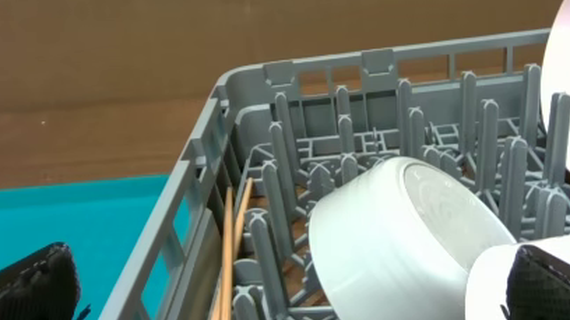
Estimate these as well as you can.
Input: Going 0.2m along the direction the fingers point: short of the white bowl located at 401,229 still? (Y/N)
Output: N
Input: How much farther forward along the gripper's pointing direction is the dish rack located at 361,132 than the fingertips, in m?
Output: Roughly 0.334m ahead of the tips.
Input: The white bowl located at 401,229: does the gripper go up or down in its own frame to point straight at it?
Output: It's down.
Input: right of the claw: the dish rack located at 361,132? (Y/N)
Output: Y
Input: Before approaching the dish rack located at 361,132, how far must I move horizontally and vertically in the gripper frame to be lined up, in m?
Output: Shift 0.068m to the right and 0.146m down.
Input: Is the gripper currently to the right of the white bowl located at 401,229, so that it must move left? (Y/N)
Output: N
